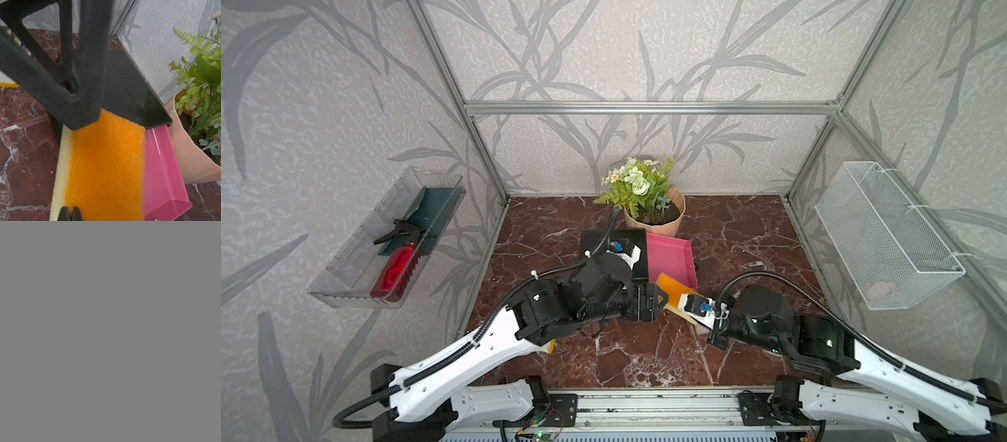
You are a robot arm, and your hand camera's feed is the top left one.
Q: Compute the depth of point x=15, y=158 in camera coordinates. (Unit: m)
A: 0.319 m.
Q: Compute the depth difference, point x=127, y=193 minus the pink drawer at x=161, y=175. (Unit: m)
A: -0.255 m.
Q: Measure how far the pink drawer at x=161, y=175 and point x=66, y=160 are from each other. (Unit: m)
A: 0.320 m.
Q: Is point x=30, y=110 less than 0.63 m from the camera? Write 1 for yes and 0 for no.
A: 1
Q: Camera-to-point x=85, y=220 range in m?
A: 0.092 m.
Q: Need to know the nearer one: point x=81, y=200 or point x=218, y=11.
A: Point x=81, y=200.
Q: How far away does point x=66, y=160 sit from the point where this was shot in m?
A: 0.100 m.
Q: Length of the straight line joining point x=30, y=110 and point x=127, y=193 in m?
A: 0.365 m.
